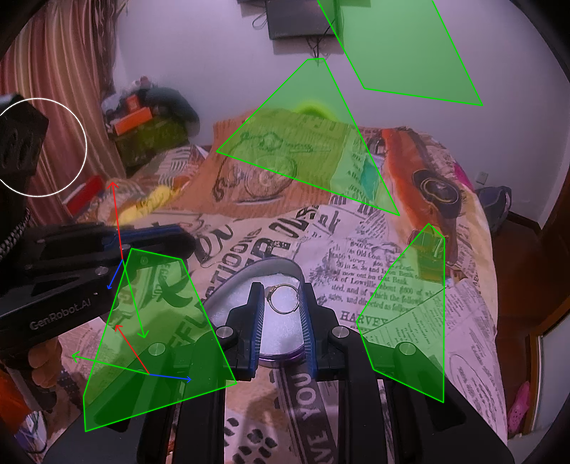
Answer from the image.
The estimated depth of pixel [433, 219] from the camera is 15.7 inches.
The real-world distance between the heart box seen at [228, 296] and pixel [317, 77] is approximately 50.1 inches.
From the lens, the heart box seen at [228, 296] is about 7.9 inches away.
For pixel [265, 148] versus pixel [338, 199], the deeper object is pixel [265, 148].
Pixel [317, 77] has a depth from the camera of 39.4 inches.
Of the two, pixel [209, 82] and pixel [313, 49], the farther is pixel [209, 82].
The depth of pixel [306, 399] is 5.4 inches.
